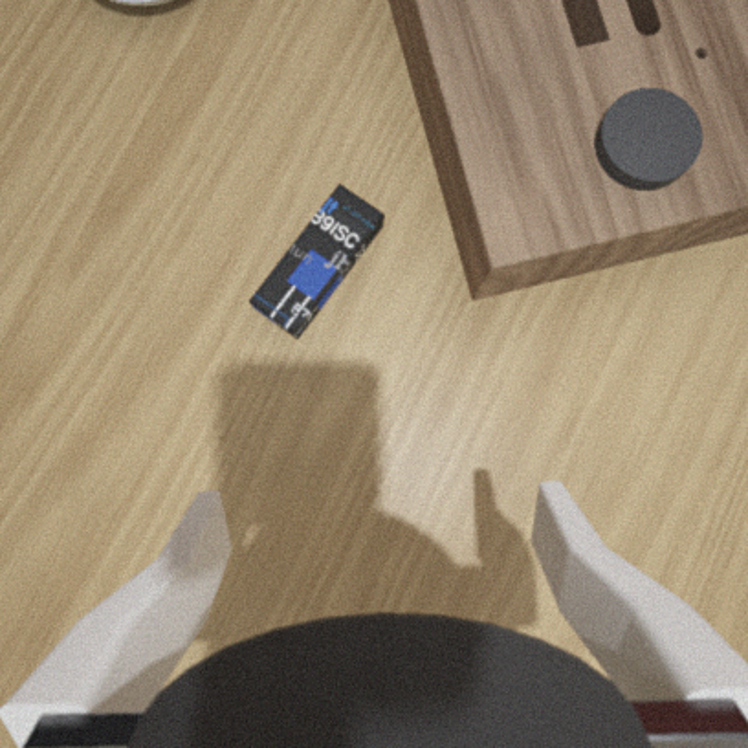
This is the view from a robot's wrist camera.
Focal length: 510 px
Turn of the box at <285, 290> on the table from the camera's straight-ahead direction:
36°
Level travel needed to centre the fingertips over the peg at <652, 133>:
16.5 centimeters
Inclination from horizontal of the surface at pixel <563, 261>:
90°
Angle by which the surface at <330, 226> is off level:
0°
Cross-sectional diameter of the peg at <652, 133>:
3.6 centimeters
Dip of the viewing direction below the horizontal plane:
80°
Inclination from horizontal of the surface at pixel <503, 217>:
0°
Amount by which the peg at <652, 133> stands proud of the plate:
0.7 centimeters
